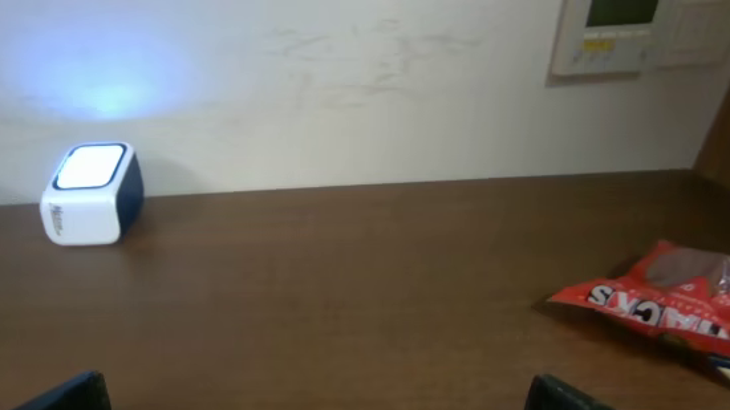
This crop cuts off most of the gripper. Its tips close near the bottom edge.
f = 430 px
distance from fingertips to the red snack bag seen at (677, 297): 34 centimetres.
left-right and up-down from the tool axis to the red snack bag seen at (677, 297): 26 centimetres right; 10 centimetres down.
